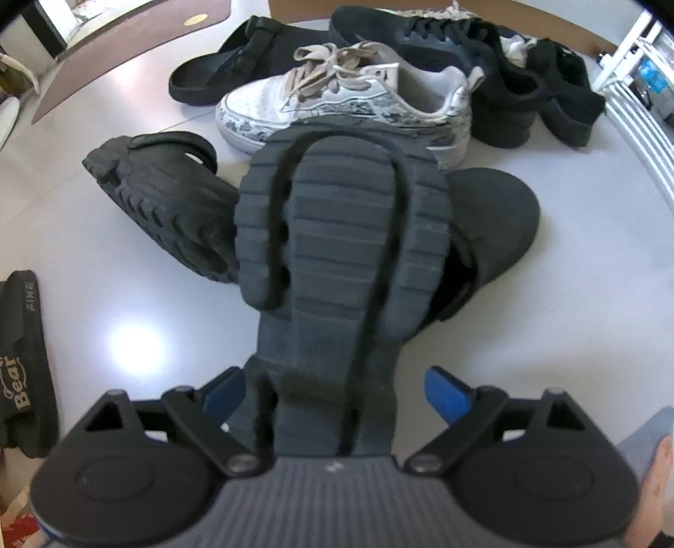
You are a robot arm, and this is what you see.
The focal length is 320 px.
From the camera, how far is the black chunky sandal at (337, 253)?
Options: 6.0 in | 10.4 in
6.0 in

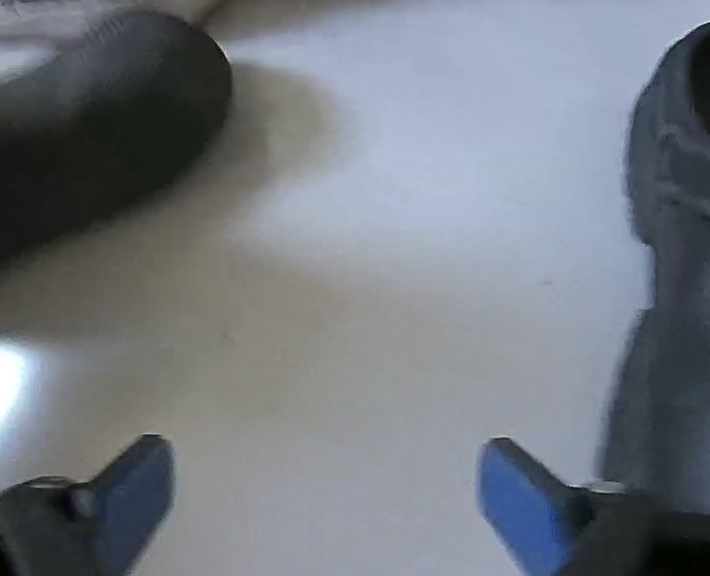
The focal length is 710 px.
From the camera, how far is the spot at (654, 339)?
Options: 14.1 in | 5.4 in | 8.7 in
8.7 in

